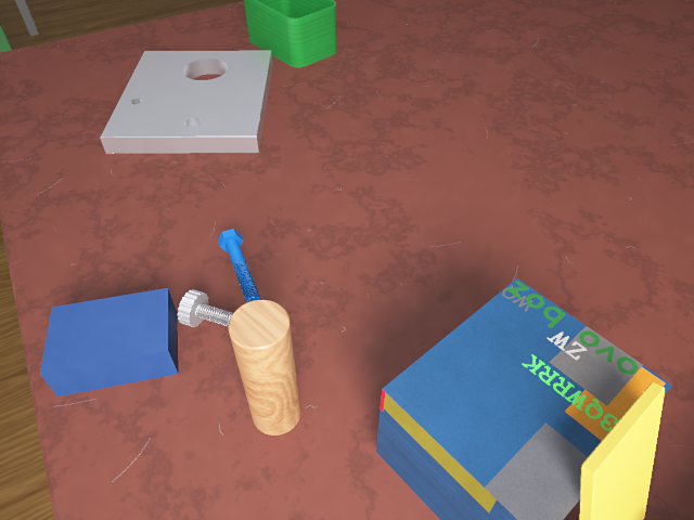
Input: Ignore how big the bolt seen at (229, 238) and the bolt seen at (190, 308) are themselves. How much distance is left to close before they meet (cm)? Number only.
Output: 1
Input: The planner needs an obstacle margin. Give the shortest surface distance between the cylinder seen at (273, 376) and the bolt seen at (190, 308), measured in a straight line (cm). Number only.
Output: 4
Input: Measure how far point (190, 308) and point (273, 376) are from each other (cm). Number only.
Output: 9
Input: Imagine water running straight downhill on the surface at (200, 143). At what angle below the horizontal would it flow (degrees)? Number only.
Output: 90
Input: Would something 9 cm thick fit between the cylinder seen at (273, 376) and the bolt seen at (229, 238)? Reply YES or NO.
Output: NO.
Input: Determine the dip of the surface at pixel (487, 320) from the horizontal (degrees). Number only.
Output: 0
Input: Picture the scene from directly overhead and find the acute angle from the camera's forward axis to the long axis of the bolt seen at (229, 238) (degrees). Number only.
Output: 23
